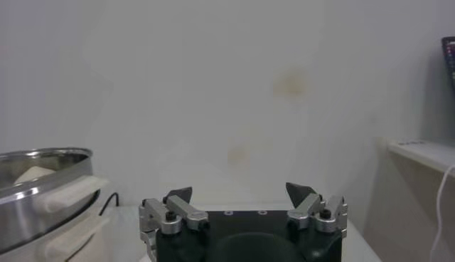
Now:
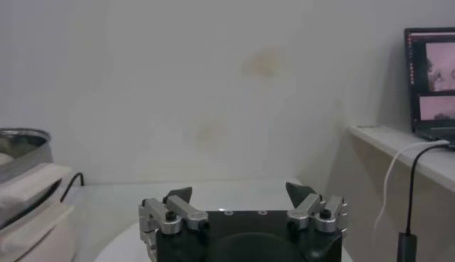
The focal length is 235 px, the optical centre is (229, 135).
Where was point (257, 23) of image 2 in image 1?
[283, 45]
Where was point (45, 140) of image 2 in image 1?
[86, 156]
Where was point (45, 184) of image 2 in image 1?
[86, 193]
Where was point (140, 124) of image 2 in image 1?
[172, 145]
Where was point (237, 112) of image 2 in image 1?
[267, 132]
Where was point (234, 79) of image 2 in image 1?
[262, 99]
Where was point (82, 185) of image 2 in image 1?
[117, 205]
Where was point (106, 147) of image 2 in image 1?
[140, 168]
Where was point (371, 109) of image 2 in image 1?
[412, 125]
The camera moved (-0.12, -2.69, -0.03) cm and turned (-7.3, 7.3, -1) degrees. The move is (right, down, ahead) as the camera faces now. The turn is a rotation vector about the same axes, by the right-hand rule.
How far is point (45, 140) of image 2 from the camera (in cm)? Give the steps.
In image 1: (86, 156)
Lens distortion: small
Corrected for the turn = (86, 156) rotated by (7.3, -7.3, 1) degrees = (42, 124)
Parallax in y = 124 - 140 = -16 px
Pixels from centre = 124 - 135 = -11 px
Depth = (focal length · move down - pixels from centre · move ahead) / parallax = (235 · (-2.69) - (-11) · (-0.03)) / (-16) = (-632.15 - 0.33) / (-16) = -632.48 / (-16) = 39.5 cm
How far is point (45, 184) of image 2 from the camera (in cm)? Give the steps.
In image 1: (86, 193)
Lens distortion: small
Corrected for the turn = (86, 193) rotated by (7.3, -7.3, 1) degrees = (45, 163)
Parallax in y = 163 - 184 = -21 px
Pixels from centre = 163 - 135 = 28 px
Depth = (focal length · move down - pixels from centre · move ahead) / parallax = (235 · (-2.69) - 28 · (-0.03)) / (-21) = (-632.15 - (-0.84)) / (-21) = -631.31 / (-21) = 30.1 cm
